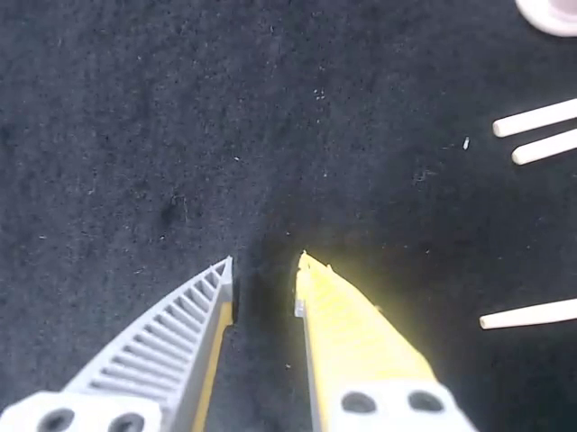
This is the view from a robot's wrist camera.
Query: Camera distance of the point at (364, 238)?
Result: It's roughly 0.136 metres from the lens.
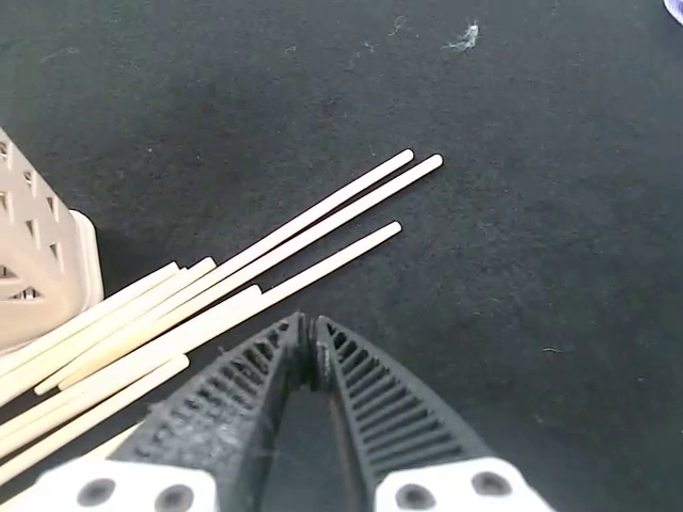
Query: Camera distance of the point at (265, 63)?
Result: It's roughly 0.274 metres from the lens.
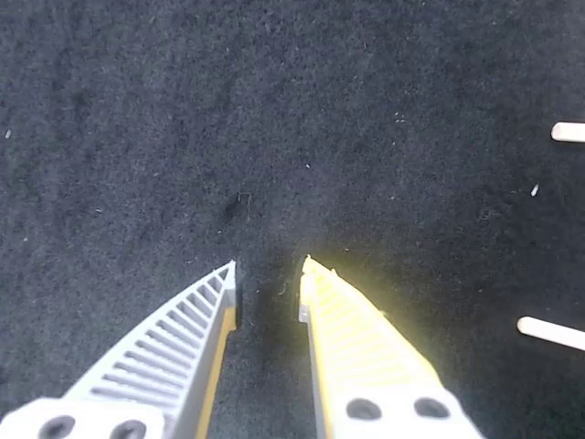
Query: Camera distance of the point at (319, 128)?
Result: It's roughly 0.140 metres from the lens.
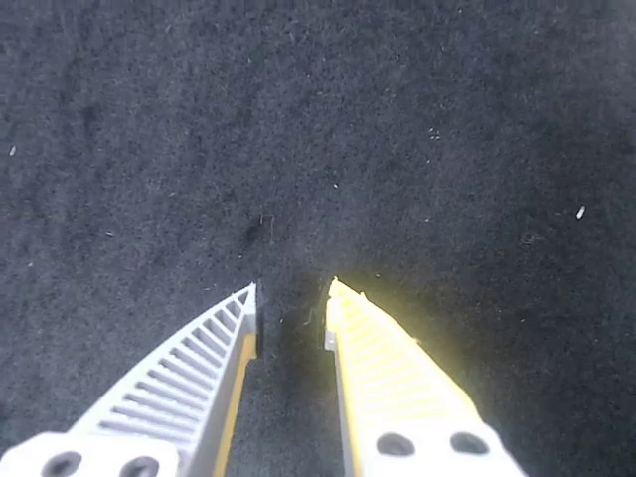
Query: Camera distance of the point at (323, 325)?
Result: It's roughly 0.138 metres from the lens.
